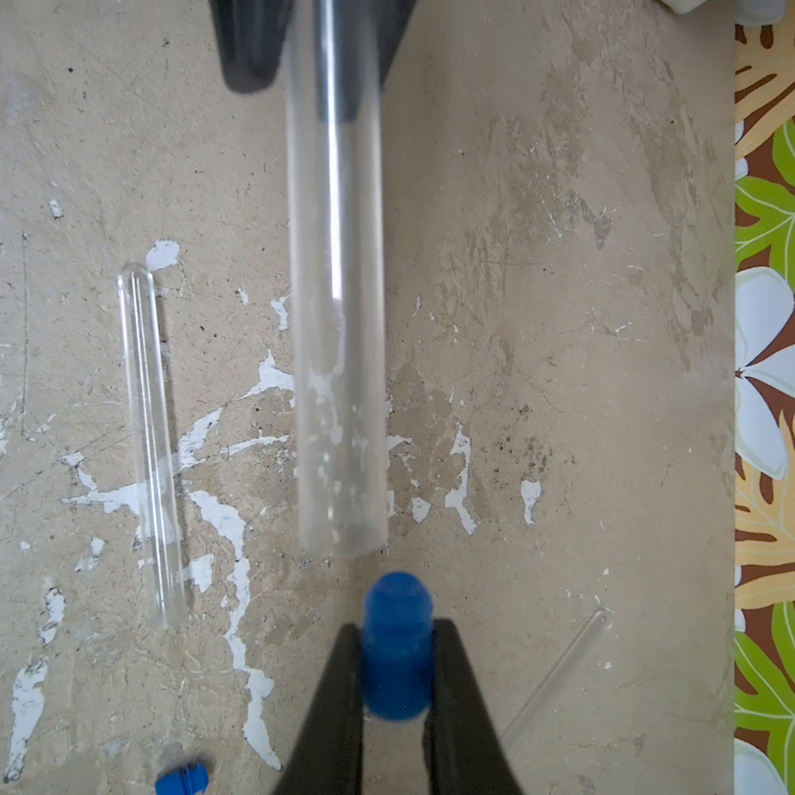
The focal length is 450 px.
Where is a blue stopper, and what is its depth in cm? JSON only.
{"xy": [398, 600], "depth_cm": 8.5}
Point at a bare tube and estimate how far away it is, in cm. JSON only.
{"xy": [142, 349], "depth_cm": 20.2}
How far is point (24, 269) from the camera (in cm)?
18.3
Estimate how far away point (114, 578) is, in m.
0.20
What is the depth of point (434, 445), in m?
0.28
